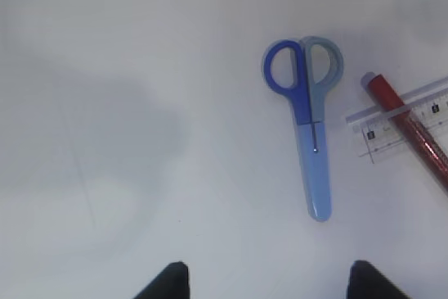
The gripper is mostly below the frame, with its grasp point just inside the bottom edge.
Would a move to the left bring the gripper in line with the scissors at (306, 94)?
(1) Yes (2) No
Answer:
2
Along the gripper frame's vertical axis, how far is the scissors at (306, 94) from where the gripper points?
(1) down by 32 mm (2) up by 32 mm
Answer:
2
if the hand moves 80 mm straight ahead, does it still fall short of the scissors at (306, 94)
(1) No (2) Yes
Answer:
2
